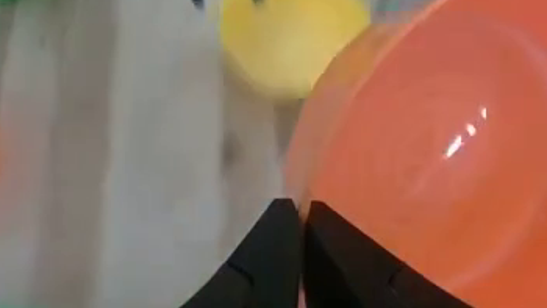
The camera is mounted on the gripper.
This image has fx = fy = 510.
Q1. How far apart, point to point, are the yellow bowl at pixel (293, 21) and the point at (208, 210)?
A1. Just about 18.0 centimetres.

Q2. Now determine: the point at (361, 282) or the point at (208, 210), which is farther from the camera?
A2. That would be the point at (208, 210).

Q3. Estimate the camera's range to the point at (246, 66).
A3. It's about 37.9 centimetres away.

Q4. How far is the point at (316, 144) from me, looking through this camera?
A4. Depth: 10.7 centimetres.

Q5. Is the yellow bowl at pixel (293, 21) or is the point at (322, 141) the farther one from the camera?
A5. The yellow bowl at pixel (293, 21) is deeper.

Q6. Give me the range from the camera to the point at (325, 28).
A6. 43.6 centimetres.

